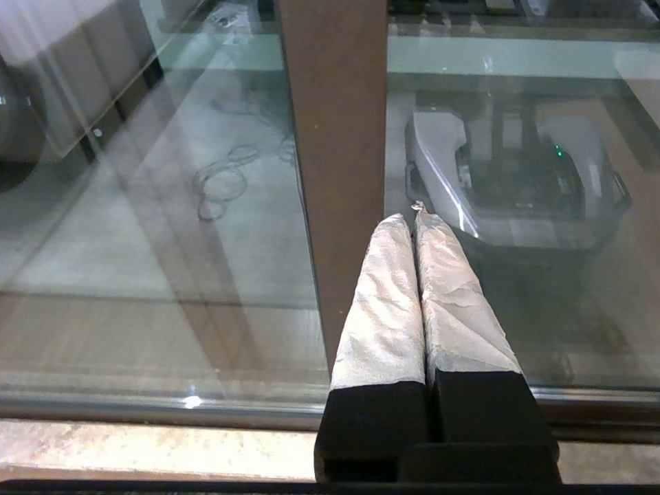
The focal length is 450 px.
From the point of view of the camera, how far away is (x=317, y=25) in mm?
311

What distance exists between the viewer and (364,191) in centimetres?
42.1

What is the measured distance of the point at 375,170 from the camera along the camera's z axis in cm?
40.2

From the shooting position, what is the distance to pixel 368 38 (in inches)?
12.46

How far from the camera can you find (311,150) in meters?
0.390

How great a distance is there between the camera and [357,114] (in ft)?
1.187

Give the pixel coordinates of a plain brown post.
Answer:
(335, 138)

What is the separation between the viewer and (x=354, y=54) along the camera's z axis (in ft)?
1.068
